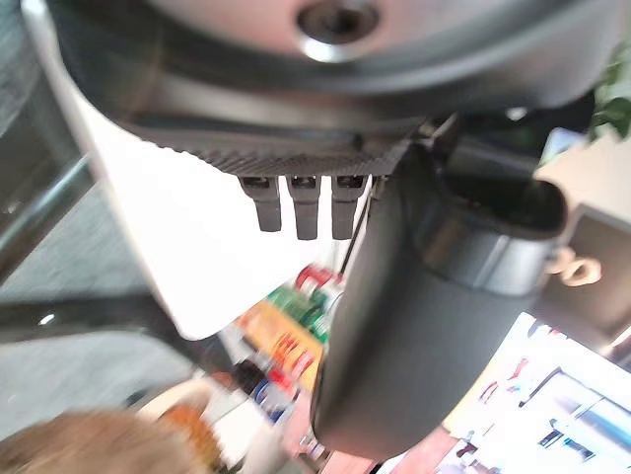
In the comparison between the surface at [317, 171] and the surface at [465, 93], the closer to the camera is the surface at [465, 93].
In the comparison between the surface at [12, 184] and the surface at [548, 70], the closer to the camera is the surface at [548, 70].
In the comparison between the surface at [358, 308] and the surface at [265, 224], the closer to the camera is the surface at [358, 308].
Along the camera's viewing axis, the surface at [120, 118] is 5.5 centimetres out.
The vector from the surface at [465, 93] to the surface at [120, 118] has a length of 5.9 centimetres.
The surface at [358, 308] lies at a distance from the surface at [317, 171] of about 4.1 centimetres.
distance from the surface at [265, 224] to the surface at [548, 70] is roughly 14.4 centimetres
